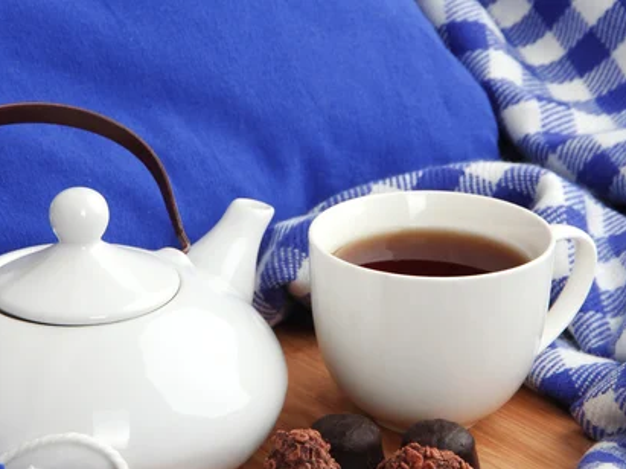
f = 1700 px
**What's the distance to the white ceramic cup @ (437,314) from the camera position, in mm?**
That's 660 millimetres.

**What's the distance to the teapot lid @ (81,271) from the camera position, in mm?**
That's 643 millimetres.

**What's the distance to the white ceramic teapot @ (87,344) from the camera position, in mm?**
That's 628 millimetres.

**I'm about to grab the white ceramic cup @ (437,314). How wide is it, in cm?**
Roughly 9.3 centimetres.

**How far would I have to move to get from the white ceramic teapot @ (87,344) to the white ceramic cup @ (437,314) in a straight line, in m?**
It comes to 0.138 metres.

